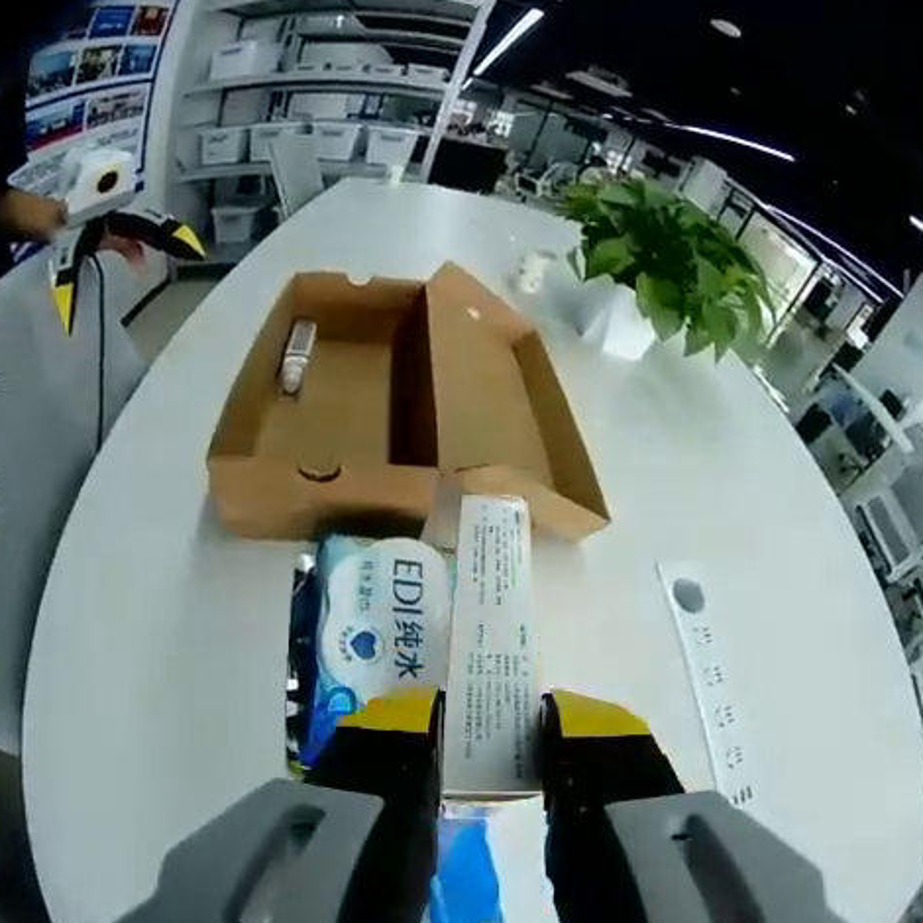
(1) Say the depth of the white carton located at (491, 670). Use m. Tell me briefly.
Solution: About 0.111 m.
(2) What distance separates the potted plant from the camera, in m? Tell me briefly.
Solution: Somewhere near 0.480 m.
(3) Find the true width of the white carton located at (491, 670). Use m. Tell me briefly.
Solution: 0.024 m or so.
(4) What's the camera depth reading for the white power strip, in m? Tell me briefly.
Solution: 0.385 m, roughly.
